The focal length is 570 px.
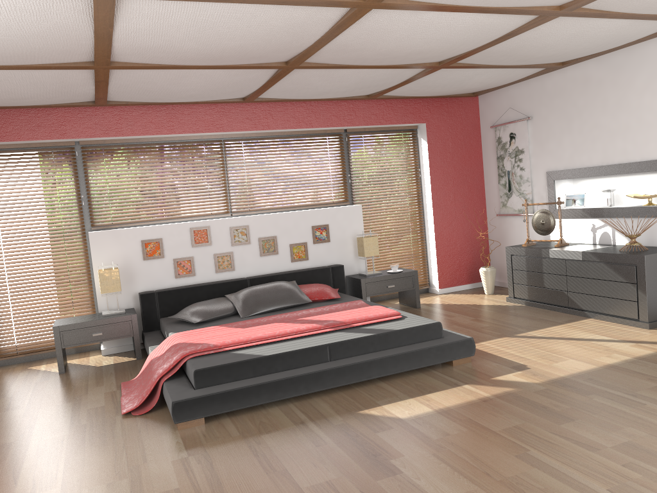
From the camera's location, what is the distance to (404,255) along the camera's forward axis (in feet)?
23.1

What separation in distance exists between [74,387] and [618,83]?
5458 millimetres

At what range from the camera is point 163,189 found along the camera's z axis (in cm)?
600

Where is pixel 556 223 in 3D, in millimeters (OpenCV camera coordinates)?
(2485, -255, 6200)

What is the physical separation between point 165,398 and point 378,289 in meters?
2.99

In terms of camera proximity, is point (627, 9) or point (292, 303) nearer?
point (627, 9)

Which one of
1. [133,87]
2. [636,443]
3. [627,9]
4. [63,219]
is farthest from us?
[63,219]

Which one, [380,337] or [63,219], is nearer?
[380,337]

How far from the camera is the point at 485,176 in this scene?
723 cm

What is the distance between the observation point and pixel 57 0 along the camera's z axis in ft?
9.06

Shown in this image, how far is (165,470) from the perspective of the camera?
2904mm

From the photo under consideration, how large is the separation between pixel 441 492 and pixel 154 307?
3778 mm

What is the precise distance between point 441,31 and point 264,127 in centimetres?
277

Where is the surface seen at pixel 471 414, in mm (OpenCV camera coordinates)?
(820, 959, 3254)

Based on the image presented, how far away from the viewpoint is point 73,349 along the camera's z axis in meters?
5.71

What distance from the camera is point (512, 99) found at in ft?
21.7

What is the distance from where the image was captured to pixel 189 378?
3.79m

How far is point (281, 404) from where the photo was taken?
370 cm

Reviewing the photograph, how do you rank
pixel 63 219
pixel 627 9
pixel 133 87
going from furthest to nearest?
pixel 63 219
pixel 133 87
pixel 627 9

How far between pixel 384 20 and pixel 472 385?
7.85ft

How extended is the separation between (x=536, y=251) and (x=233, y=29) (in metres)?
3.82

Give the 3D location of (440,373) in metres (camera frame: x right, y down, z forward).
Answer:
(0.79, 0.90, 4.02)

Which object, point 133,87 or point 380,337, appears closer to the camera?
point 380,337
